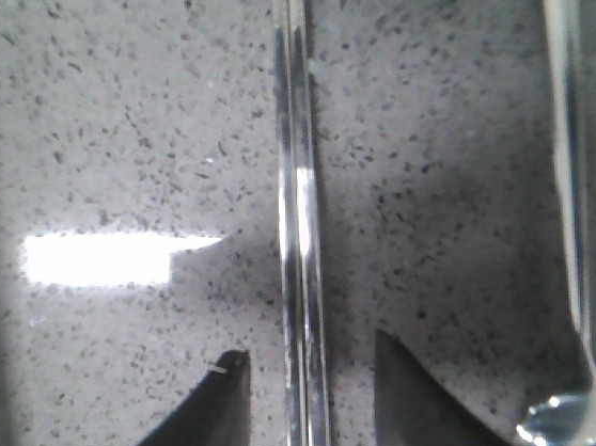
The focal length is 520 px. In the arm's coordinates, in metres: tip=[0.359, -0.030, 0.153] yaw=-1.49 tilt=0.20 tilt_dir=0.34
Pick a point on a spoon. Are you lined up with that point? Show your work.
Spoon: at (587, 434)
Where the gripper would land: (323, 332)
Error right in the picture: about 0.077 m
Error up in the picture: about -0.032 m
Picture right, in the arm's axes = (cos(yaw), sin(yaw)) = (cos(-1.49), sin(-1.49)) = (0.081, -0.997)
Picture up, in the arm's axes = (-sin(yaw), cos(yaw)) = (0.997, 0.081)
Move = error right * picture right + error up * picture up = 0.077 * (0.081, -0.997) + (-0.032) * (0.997, 0.081) = (-0.026, -0.079) m
Goal = tip + move = (0.359, -0.030) + (-0.026, -0.079) = (0.333, -0.109) m
Distance to move = sqrt((-0.026)^2 + (-0.079)^2) = 0.083 m
Lined up (within 0.02 m)? 0.083 >= 0.02, so no
